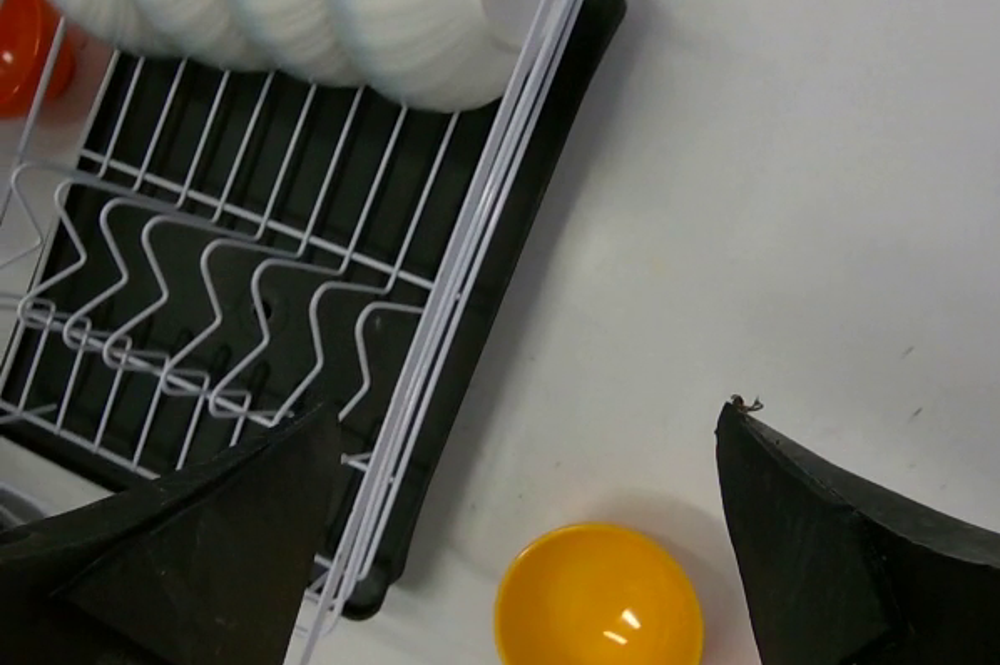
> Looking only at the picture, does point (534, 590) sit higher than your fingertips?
no
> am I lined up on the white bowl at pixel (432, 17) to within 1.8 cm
no
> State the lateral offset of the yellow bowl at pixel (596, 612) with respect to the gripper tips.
3.3 cm right
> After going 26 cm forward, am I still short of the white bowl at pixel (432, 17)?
no
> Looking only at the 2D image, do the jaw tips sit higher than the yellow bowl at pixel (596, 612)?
yes
